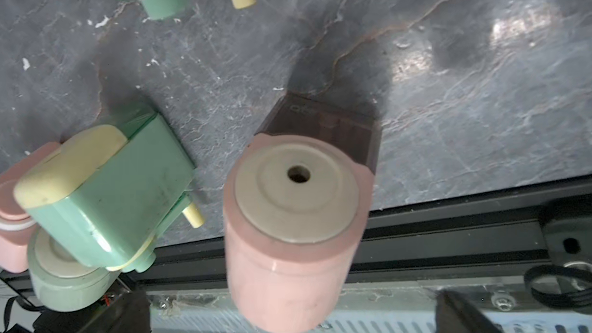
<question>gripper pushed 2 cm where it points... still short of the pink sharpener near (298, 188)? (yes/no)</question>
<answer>Yes</answer>
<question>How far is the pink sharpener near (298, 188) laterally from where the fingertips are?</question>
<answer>0.2 cm to the right</answer>
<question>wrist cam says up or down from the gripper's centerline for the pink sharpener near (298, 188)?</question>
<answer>Up</answer>
